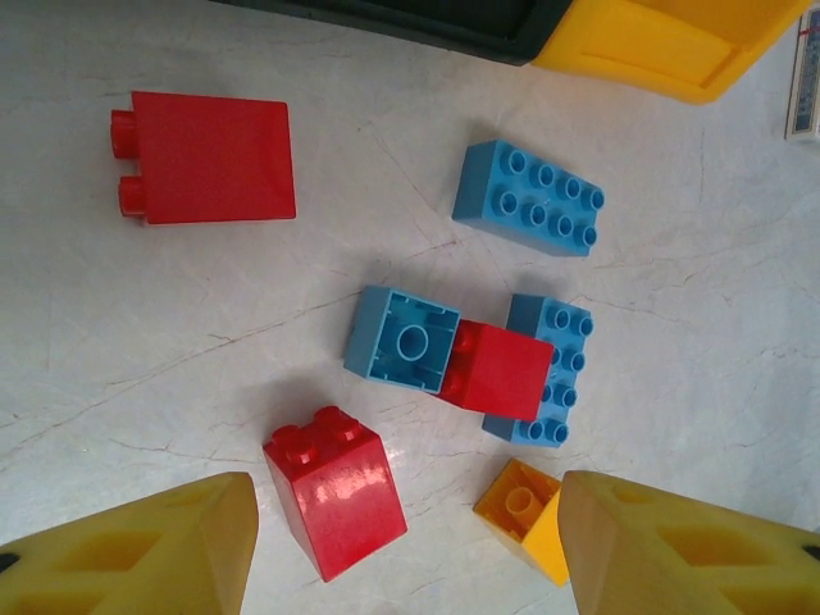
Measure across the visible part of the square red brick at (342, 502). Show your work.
Physical size ≈ 4.9 cm
Edges: (312, 419), (362, 558)
Apparent size = sqrt((362 - 312)^2 + (558 - 419)^2) = 148 px
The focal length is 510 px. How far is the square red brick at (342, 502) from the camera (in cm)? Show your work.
Distance = focal length * physical size / apparent size = 510 * 4.9 / 148 = 16.9 cm
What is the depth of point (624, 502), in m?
0.075
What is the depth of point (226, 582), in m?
0.079
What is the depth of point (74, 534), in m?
0.068
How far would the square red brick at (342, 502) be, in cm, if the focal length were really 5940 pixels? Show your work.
Distance = focal length * physical size / apparent size = 5940 * 4.9 / 148 = 196.7 cm
